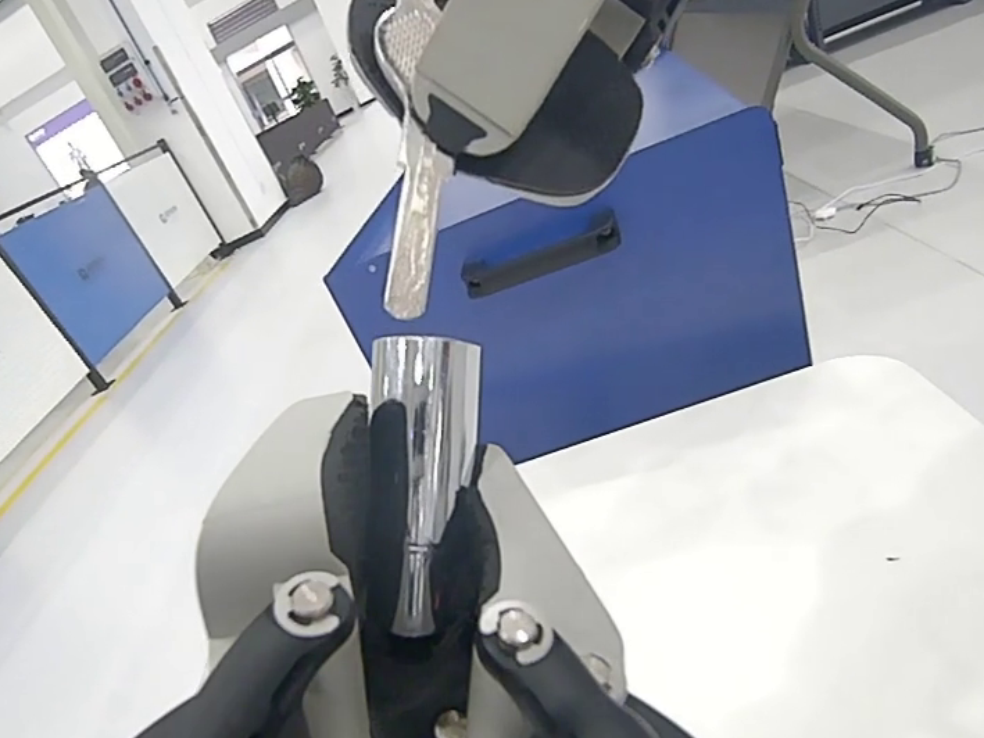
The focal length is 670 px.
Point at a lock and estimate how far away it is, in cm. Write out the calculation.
Pixel: (428, 441)
Edges: (417, 637), (426, 336)
Span in the image = √((426 - 417)² + (637 - 336)²) = 301 px
Actual span ≈ 5.2 cm
Distance = focal length × actual span / span in the image = 670 × 5.2 / 301 = 11.6 cm
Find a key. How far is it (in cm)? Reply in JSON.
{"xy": [412, 236], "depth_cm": 12.0}
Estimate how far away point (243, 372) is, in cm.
332.7
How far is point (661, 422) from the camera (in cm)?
59.7
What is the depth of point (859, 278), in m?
1.73
